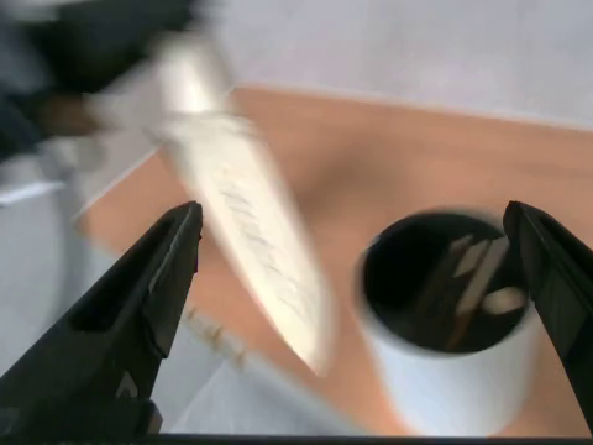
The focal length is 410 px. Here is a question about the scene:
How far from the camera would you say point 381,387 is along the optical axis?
1.508 ft

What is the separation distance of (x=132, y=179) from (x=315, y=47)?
0.548 meters

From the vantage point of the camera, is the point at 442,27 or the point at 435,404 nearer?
the point at 435,404

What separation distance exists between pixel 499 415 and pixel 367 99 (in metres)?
0.739

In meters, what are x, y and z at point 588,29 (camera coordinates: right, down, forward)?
(0.408, -0.271, 0.528)

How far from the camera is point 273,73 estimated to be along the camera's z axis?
3.528ft

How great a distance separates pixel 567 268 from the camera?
0.088 metres

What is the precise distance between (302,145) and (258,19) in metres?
0.322

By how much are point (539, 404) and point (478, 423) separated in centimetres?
10.6

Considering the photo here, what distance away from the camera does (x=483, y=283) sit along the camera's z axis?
301 mm

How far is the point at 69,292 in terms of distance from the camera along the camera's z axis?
3.267ft

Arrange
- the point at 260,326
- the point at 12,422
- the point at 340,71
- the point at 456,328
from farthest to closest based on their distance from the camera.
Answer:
1. the point at 340,71
2. the point at 260,326
3. the point at 456,328
4. the point at 12,422

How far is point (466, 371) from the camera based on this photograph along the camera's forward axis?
27.4cm

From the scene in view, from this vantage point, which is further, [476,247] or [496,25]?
[496,25]

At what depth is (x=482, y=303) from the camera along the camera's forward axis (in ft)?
0.953

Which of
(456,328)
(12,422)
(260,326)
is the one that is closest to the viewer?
(12,422)

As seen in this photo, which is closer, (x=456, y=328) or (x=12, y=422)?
(x=12, y=422)

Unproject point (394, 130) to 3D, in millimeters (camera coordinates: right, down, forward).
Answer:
(205, -192, 824)

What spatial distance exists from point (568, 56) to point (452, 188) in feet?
0.843

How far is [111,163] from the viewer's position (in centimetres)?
98.8

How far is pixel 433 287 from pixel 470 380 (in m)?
0.072

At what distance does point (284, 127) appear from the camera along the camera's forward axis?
38.80 inches

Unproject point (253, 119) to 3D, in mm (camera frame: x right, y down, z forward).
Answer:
(-109, -272, 1068)
